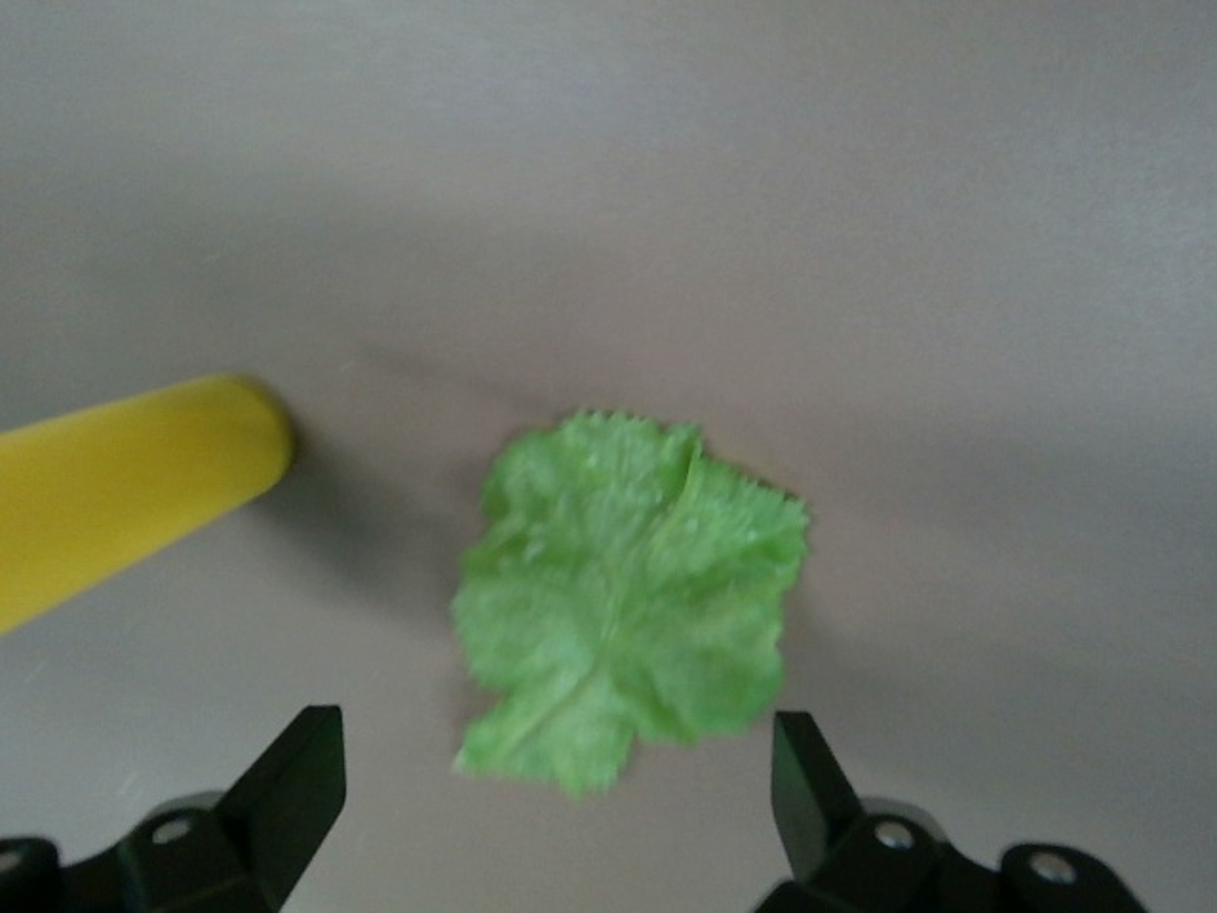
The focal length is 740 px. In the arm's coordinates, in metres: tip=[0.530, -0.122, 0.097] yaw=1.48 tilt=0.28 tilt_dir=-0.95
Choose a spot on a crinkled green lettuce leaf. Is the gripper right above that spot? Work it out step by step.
Crinkled green lettuce leaf: pixel (632, 569)
Going straight down, the gripper lands at: (635, 558)
Gap right in the image ≈ -0.002 m
Gap up in the image ≈ -0.004 m
Image right, in the arm's axes = (cos(yaw), sin(yaw)) = (cos(1.48), sin(1.48)) = (0.091, 0.996)
Image up, in the arm's axes = (-sin(yaw), cos(yaw)) = (-0.996, 0.091)
Move = gap right × image right + gap up × image up = -0.002 × (0.091, 0.996) + (-0.004) × (-0.996, 0.091) = (0.004, -0.002) m
Target = tip + move = (0.530, -0.122) + (0.004, -0.002) = (0.534, -0.124) m
Length of the move = √(0.004² + (-0.002)²) = 0.004 m
Lined up (within 0.02 m)? 0.004 < 0.02, so yes
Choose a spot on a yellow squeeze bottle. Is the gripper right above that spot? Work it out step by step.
Yellow squeeze bottle: pixel (103, 484)
Going straight down, the gripper lands at: (635, 558)
Gap right in the image ≈ -0.135 m
Gap up in the image ≈ 0.042 m
Image right, in the arm's axes = (cos(yaw), sin(yaw)) = (cos(1.48), sin(1.48)) = (0.091, 0.996)
Image up, in the arm's axes = (-sin(yaw), cos(yaw)) = (-0.996, 0.091)
Move = gap right × image right + gap up × image up = -0.135 × (0.091, 0.996) + 0.042 × (-0.996, 0.091) = (-0.054, -0.131) m
Target = tip + move = (0.530, -0.122) + (-0.054, -0.131) = (0.476, -0.253) m
Length of the move = √((-0.054)² + (-0.131)²) = 0.142 m
Lined up (within 0.02 m)? 0.142 ≥ 0.02, so no
